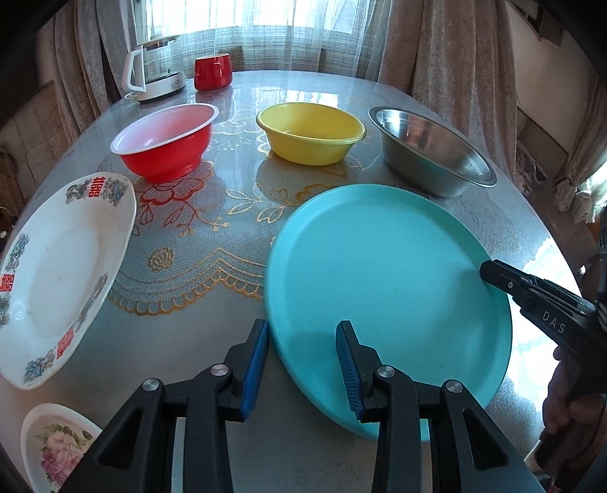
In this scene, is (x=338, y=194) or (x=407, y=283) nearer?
(x=407, y=283)

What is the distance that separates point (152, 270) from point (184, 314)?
46 millimetres

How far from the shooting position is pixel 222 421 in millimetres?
59

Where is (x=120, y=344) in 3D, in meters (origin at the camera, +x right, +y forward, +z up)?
(-0.118, 0.111, -0.052)

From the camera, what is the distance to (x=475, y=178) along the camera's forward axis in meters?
0.21

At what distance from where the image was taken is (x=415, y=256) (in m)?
0.17

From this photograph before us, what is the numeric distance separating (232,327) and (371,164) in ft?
0.75

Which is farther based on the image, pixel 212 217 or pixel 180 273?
pixel 212 217

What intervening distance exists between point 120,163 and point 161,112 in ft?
0.30

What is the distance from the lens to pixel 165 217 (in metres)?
0.17

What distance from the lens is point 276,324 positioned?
0.12 metres

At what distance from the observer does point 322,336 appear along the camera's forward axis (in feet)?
0.42

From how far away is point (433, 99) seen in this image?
645 millimetres

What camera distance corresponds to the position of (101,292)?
0.09 meters

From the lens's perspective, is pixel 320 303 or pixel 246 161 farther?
pixel 246 161

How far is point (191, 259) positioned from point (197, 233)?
24mm

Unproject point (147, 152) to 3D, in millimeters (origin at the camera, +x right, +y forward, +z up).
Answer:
(-128, 145, 93)

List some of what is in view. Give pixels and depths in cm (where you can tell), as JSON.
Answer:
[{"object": "red mug", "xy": [213, 72]}, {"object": "glass kettle", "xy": [156, 72]}, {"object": "yellow bowl", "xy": [311, 133], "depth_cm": 26.0}, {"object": "red bowl", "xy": [167, 142], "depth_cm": 14.6}, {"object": "small floral dish", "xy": [53, 444]}, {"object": "white patterned plate", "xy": [65, 269]}]
